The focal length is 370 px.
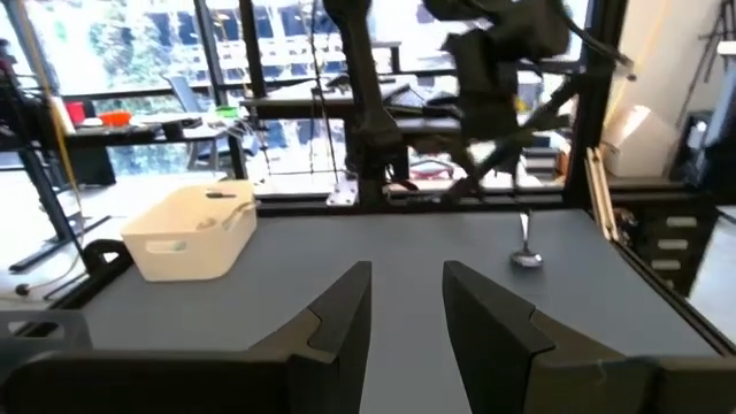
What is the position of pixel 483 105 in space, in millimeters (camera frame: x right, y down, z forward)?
(126, -119, 419)

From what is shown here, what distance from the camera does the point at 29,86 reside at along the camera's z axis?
1864mm

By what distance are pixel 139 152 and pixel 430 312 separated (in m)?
3.523

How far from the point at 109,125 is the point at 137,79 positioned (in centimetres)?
113.0

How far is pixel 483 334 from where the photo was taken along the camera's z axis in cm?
7.6

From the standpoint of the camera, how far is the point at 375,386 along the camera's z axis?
341mm

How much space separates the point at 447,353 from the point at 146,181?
363.0cm

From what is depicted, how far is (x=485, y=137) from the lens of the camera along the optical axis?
1.445 feet

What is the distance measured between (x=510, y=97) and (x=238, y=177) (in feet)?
7.075

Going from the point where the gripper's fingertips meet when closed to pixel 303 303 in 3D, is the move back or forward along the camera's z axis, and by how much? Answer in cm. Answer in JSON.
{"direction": "forward", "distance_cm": 34.8}

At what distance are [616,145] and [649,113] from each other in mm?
319

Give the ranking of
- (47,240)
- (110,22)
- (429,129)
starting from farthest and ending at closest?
(110,22), (47,240), (429,129)

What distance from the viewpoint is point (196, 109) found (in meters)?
2.761

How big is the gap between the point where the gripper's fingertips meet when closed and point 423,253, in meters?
0.442

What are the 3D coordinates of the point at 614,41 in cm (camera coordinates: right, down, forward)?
(35.0, -24.3, 53.0)

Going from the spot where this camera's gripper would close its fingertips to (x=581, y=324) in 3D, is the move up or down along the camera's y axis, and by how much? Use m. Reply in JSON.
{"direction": "down", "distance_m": 0.103}

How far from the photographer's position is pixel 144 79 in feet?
9.918

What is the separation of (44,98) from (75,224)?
1.017m

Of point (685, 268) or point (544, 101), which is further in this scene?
point (685, 268)

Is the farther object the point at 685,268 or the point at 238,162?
the point at 238,162

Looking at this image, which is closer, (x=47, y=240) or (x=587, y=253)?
(x=587, y=253)

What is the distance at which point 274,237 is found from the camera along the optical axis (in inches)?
24.23

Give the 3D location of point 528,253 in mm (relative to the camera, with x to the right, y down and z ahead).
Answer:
(215, 59, 510)

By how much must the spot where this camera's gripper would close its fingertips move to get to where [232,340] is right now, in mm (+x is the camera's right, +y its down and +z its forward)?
(-161, 123, 295)

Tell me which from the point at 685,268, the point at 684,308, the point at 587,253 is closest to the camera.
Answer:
the point at 684,308

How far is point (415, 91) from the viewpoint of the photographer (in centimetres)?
133.5

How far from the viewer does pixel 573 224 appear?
0.597 meters
